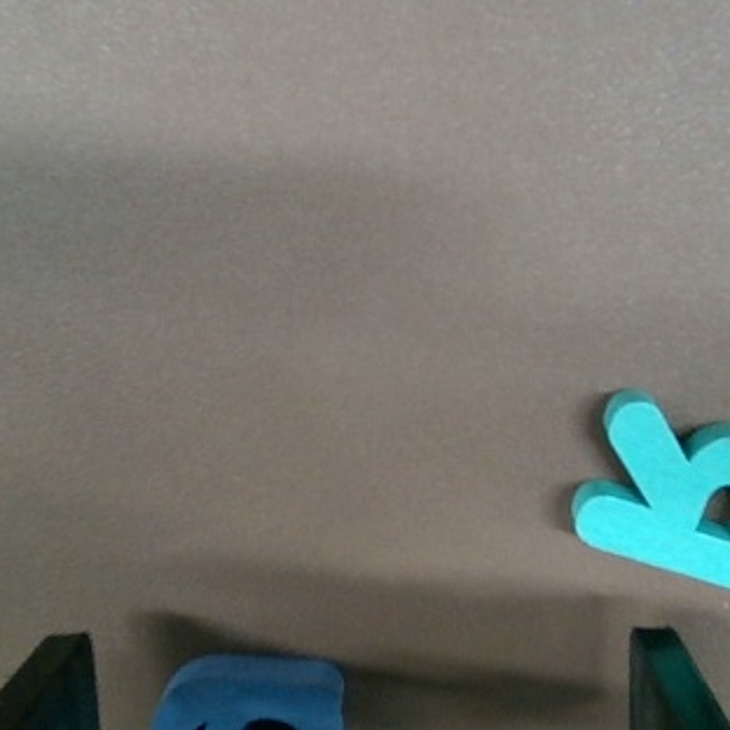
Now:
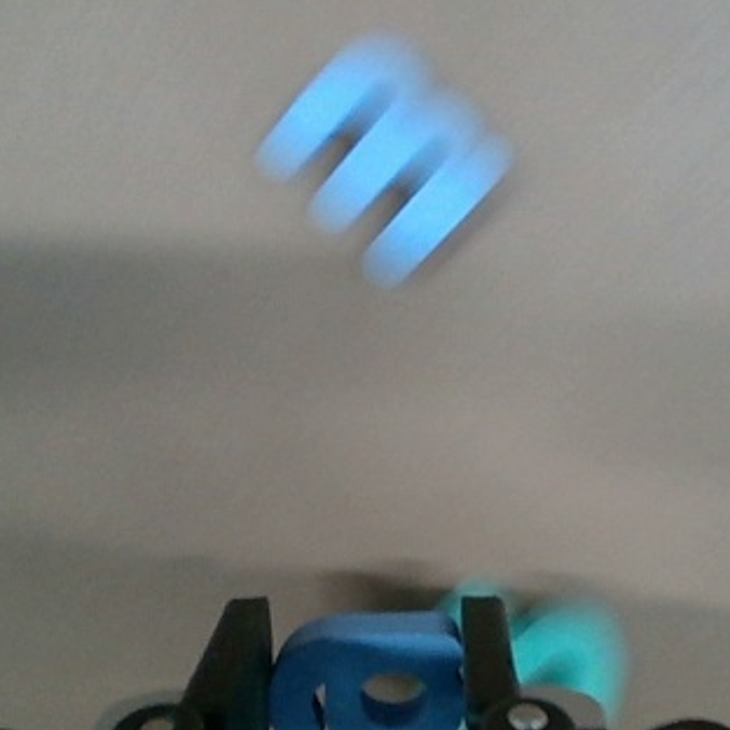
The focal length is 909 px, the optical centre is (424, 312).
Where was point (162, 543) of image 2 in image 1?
[283, 295]
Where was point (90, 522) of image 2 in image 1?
[196, 261]
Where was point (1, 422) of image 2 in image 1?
[98, 126]
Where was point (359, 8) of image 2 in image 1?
out of view
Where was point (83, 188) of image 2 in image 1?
out of view
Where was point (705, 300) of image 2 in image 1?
out of view
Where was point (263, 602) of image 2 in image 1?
on the gripper
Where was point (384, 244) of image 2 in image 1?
out of view
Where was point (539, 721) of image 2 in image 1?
on the gripper
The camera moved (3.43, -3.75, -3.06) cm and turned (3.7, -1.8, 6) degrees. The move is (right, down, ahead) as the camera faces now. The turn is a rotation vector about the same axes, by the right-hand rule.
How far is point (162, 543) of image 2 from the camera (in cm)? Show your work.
Match in image 1: (283, 295)
Lens distortion: small
Corrected for the turn = (283, 295) rotated by (-3.7, 1.8, -6) degrees = (314, 367)
Parallax in y = 367 - 543 = -176 px
Pixels from centre = 367 - 312 = 55 px
Depth = (focal length · move down - pixels from centre · move ahead) / parallax = (909 · (-3.75) - 55 · (-3.06)) / (-176) = (-3408.75 - (-168.3)) / (-176) = -3240.45 / (-176) = 18.4 cm
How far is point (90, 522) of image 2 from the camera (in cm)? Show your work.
Match in image 1: (196, 261)
Lens distortion: small
Corrected for the turn = (196, 261) rotated by (-3.7, 1.8, -6) degrees = (225, 342)
Parallax in y = 342 - 522 = -180 px
Pixels from centre = 342 - 312 = 30 px
Depth = (focal length · move down - pixels from centre · move ahead) / parallax = (909 · (-3.75) - 30 · (-3.06)) / (-180) = (-3408.75 - (-91.8)) / (-180) = -3316.95 / (-180) = 18.4 cm
